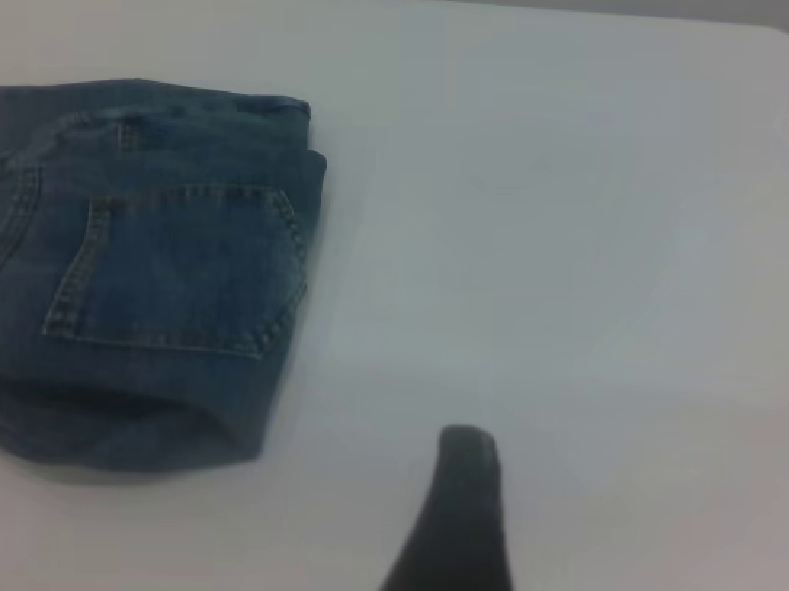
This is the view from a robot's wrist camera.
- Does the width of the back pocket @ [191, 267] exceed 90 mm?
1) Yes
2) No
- 1)
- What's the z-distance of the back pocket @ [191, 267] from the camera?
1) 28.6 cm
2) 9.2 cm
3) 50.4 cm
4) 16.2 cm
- 3)
